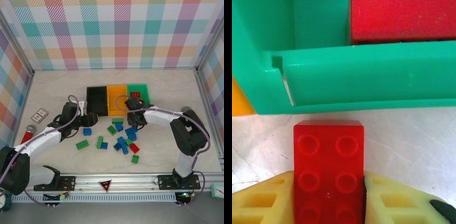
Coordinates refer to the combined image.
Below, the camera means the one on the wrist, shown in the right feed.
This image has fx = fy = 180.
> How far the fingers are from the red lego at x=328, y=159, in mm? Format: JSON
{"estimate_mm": 19}
